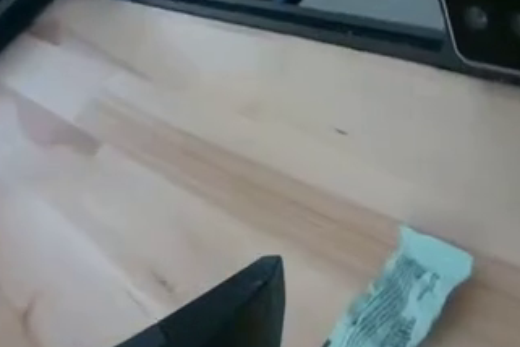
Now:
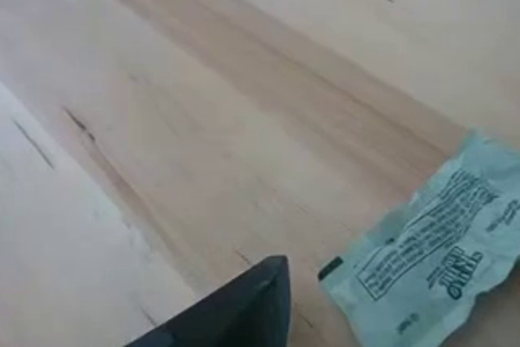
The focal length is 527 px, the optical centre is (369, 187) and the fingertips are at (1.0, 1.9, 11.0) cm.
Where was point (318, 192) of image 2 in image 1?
[312, 294]
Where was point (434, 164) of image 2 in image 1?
[386, 256]
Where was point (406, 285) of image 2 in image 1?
out of view
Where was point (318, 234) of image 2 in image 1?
[315, 325]
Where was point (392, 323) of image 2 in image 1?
out of view
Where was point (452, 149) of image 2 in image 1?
[396, 243]
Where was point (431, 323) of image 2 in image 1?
out of view
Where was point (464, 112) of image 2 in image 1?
[403, 211]
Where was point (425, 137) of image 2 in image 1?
[379, 236]
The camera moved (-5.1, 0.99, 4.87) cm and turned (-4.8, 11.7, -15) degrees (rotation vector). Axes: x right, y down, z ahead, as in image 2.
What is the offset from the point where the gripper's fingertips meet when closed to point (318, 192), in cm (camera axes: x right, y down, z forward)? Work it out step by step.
In image 1: (312, 294)
Lens distortion: small
Corrected for the turn = (312, 294) rotated by (4.8, -11.7, 15) degrees = (180, 220)
Parallax in x = 180 − 318 = -138 px
Pixels from centre = 180 − 369 = -189 px
Depth = (focal length × move right − pixels from centre × move ahead) / parallax = (527 × (-5.1) − (-189) × 4.87) / (-138) = (-2687.7 − (-920.43)) / (-138) = -1767.27 / (-138) = 12.8 cm
Right of the camera = (x − centre x) × depth / focal length = (318 − 369) × 12.8 / 527 = -1.2 cm
Down from the camera = (y − centre y) × depth / focal length = (192 − 187) × 12.8 / 527 = 0.1 cm
From the fingertips = (right, down, depth) − fingertips = (-1.2, 0.1, 12.8) − (1.0, 1.9, 11.0) = (-2.2, -1.8, 1.8) cm
Between the fingers? no
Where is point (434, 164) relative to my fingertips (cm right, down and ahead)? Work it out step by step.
In image 1: (386, 256)
Lens distortion: small
Corrected for the turn = (386, 256) rotated by (4.8, -11.7, 15) degrees = (266, 201)
Parallax in x = 266 − 434 = -168 px
Pixels from centre = 266 − 369 = -103 px
Depth = (focal length × move right − pixels from centre × move ahead) / parallax = (527 × (-5.1) − (-103) × 4.87) / (-168) = (-2687.7 − (-501.61)) / (-168) = -2186.09 / (-168) = 13.0 cm
Right of the camera = (x − centre x) × depth / focal length = (434 − 369) × 13.0 / 527 = 1.6 cm
Down from the camera = (y − centre y) × depth / focal length = (164 − 187) × 13.0 / 527 = -0.6 cm
From the fingertips = (right, down, depth) − fingertips = (1.6, -0.6, 13.0) − (1.0, 1.9, 11.0) = (0.6, -2.5, 2.0) cm
Between the fingers? no
